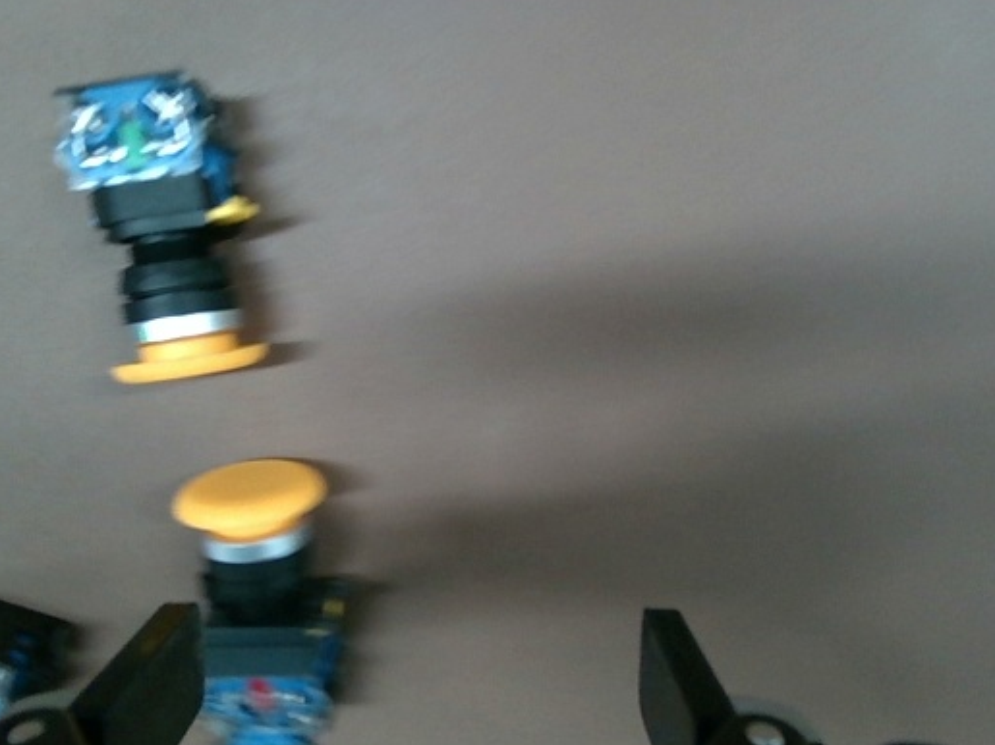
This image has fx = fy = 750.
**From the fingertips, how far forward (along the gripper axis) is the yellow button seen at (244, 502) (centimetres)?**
4.1 cm

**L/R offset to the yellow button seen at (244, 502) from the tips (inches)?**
left by 2.1 in

